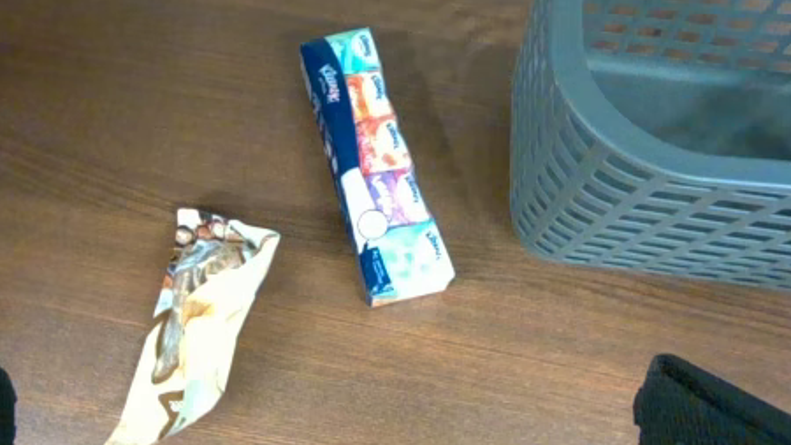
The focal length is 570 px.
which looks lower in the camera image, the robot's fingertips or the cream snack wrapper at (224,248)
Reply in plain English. In the camera image, the robot's fingertips appear lower than the cream snack wrapper at (224,248).
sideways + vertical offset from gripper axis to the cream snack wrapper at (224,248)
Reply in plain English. The in-plane displacement from the gripper axis to the cream snack wrapper at (224,248) amounts to 11 cm left and 18 cm down.
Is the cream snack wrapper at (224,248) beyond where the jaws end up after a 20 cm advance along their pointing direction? yes
